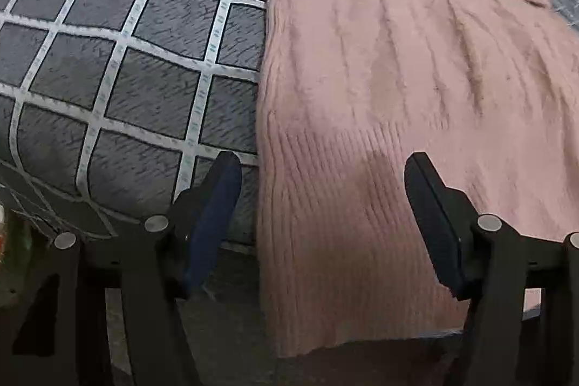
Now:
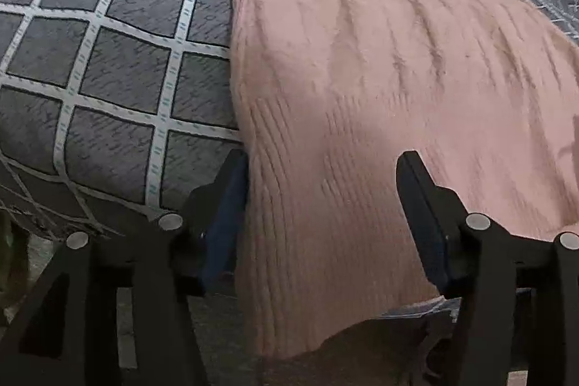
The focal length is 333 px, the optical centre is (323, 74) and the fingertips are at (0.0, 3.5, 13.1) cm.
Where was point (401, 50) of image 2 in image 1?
[441, 74]
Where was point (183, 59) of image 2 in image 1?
[212, 82]
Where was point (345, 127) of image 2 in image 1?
[383, 156]
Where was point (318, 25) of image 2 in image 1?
[356, 48]
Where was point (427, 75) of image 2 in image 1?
[466, 99]
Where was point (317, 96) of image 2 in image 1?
[354, 123]
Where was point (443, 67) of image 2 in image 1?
[482, 91]
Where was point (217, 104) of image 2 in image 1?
[247, 130]
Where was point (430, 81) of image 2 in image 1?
[469, 106]
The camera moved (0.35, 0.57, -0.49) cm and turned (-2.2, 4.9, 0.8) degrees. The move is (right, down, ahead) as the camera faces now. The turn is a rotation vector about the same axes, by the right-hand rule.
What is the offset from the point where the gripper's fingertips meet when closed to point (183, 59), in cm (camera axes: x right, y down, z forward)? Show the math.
Same point in image 1: (212, 82)
Lens distortion: too large to triangulate
Depth ≈ 14.1 cm
Right of the camera ≈ -6.4 cm
Down from the camera ≈ -0.7 cm
From the fingertips = (right, down, depth) - fingertips = (-6.4, -0.7, 14.1) - (0.0, 3.5, 13.1) = (-6.4, -4.2, 1.0) cm
Between the fingers? no
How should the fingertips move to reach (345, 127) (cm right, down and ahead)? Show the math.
Same point in image 1: (383, 156)
Lens distortion: too large to triangulate
Depth ≈ 13.7 cm
Right of the camera = (x - centre x) * depth / focal length = (345 - 323) * 13.7 / 333 = 0.9 cm
Down from the camera = (y - centre y) * depth / focal length = (127 - 74) * 13.7 / 333 = 2.2 cm
From the fingertips = (right, down, depth) - fingertips = (0.9, 2.2, 13.7) - (0.0, 3.5, 13.1) = (0.9, -1.3, 0.6) cm
Between the fingers? maybe
